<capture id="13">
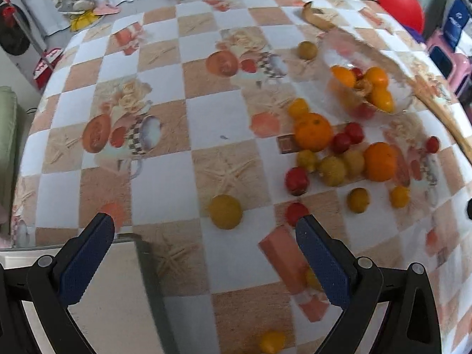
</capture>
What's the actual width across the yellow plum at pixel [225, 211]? 2.6 centimetres
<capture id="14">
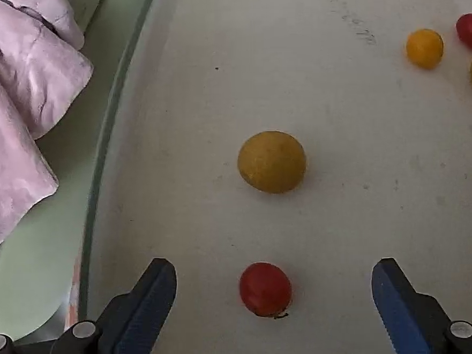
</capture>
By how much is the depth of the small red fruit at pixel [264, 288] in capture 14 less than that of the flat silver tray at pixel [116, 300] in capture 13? 2.5 centimetres
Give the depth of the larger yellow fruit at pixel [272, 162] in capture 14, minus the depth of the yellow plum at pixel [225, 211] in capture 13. -3.5 centimetres
